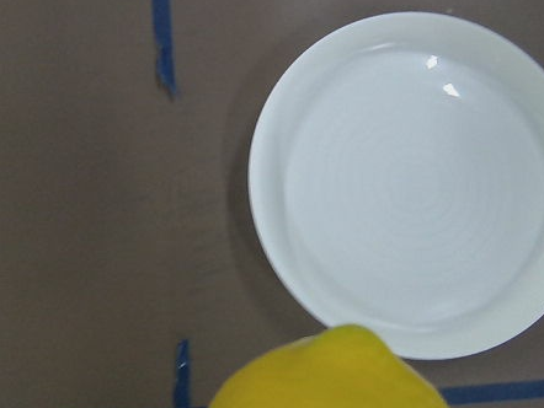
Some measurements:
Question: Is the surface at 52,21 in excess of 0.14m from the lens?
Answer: yes

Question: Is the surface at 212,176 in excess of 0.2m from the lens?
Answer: yes

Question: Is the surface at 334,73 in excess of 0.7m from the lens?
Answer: no

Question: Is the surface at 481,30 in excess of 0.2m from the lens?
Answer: yes

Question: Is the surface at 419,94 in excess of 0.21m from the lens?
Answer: yes

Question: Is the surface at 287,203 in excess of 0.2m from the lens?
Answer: yes

